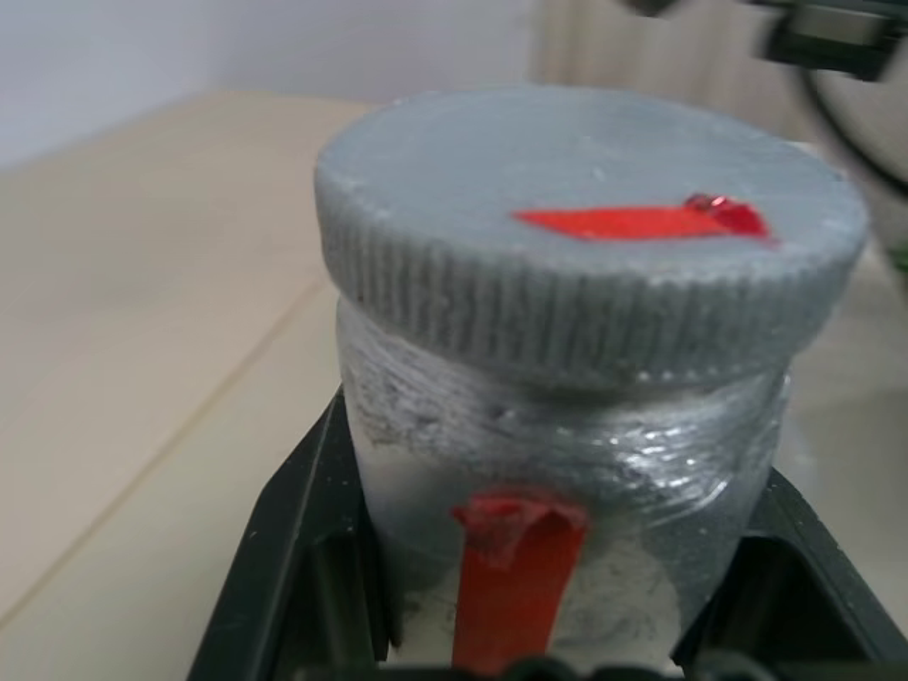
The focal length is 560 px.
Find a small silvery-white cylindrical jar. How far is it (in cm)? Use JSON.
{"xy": [554, 327], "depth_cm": 4.9}
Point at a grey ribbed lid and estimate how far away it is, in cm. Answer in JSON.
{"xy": [670, 311], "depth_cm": 4.7}
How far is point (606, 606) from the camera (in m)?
0.057
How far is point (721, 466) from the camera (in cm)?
5.4
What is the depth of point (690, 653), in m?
0.066
